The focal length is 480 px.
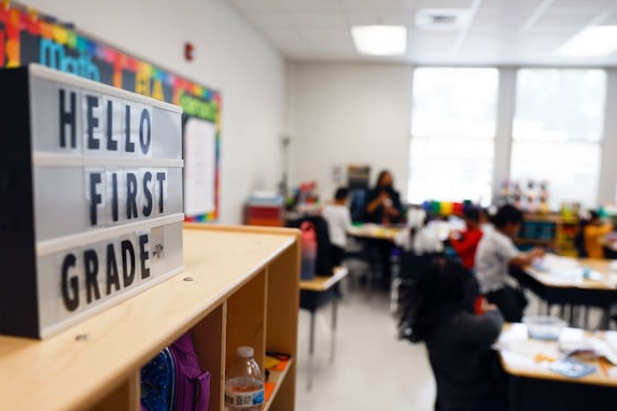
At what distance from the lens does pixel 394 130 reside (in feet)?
24.8

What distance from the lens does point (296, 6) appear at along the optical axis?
4879 millimetres

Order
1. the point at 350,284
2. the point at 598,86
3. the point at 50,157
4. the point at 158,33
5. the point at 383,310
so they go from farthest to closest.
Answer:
the point at 598,86, the point at 350,284, the point at 383,310, the point at 158,33, the point at 50,157

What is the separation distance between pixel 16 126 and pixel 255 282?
2.43ft

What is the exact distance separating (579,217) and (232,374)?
6856 millimetres

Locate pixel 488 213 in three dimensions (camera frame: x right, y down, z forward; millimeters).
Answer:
(2384, 107, 6283)

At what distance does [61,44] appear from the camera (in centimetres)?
249

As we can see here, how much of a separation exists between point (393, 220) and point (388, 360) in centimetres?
299

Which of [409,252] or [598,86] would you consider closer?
[409,252]

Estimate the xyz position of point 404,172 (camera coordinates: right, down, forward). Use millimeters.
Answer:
(1532, -525, 7580)

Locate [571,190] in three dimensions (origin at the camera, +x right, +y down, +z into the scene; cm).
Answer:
(408, -23, 734)

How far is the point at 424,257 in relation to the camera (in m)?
4.62

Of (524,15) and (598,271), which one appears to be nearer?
(598,271)

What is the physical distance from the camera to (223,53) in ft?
15.7

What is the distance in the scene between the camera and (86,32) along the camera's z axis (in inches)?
106

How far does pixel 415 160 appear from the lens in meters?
7.65

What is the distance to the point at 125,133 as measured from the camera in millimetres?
735

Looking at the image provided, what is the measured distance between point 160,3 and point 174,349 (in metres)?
3.23

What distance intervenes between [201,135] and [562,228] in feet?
18.0

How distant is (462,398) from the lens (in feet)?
6.89

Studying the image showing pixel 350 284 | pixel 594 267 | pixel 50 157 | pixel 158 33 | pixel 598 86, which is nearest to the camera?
pixel 50 157

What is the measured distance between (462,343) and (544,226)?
5513 mm

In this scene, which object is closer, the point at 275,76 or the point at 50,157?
the point at 50,157
